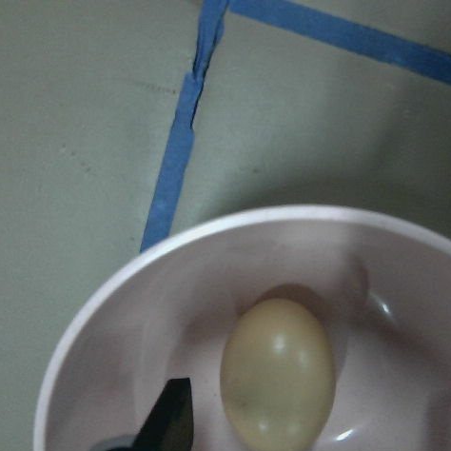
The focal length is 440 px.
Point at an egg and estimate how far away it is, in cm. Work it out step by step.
Pixel: (277, 363)
Edge pixels: (221, 377), (334, 377)
Apparent span = 334 - 221 = 113 px
Physical span ~ 4.1 cm
Distance from the camera = focal length * physical span / apparent span = 440 * 4.1 / 113 = 16.0 cm
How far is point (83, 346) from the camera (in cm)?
11.7
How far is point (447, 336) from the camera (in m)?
0.154
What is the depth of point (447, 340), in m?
0.155
